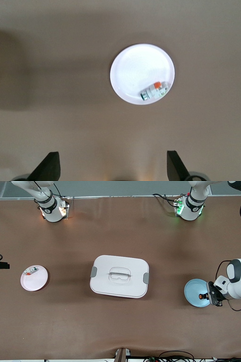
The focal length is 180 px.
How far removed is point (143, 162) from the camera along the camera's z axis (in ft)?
2.27

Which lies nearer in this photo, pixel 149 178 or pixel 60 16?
pixel 60 16

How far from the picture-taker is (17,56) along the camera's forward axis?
0.52 meters

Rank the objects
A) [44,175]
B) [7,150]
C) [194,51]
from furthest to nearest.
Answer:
[7,150]
[194,51]
[44,175]

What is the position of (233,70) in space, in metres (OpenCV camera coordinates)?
(0.335, -0.059, 0.525)

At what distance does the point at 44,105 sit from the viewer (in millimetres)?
589

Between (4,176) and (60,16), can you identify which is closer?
(60,16)

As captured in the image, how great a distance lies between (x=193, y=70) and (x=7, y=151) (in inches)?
27.75

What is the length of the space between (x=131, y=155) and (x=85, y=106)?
258 millimetres

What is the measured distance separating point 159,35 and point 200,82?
19.3cm

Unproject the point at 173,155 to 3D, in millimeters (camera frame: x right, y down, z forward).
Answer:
(40, 48, 135)

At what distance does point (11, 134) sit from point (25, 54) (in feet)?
1.00

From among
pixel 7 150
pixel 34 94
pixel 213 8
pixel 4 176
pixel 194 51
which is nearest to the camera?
pixel 213 8

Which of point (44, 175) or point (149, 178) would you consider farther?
point (149, 178)

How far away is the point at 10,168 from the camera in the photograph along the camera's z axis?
715mm

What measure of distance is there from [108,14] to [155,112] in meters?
0.33

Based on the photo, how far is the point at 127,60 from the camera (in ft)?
1.69

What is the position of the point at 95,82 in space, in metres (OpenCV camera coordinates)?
(-0.075, -0.023, 0.552)

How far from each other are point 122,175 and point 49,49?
1.777ft

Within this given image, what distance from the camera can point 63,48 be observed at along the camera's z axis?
50.9cm

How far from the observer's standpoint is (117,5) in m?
0.46

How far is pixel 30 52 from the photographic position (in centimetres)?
51.5

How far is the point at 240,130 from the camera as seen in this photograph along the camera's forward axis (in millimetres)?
619
